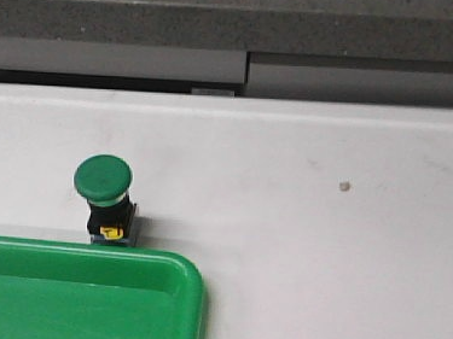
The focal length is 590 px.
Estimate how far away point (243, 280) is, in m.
0.427
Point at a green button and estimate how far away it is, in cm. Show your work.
Location: (103, 176)
Edges: (74, 179), (131, 179)
Apparent size = 131 − 74 = 57 px
True size ≈ 3.7 cm
Distance from the camera = focal length × true size ÷ apparent size = 590 × 3.7 ÷ 57 = 38.3 cm
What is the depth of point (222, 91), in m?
0.536
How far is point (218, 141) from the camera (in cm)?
50.2
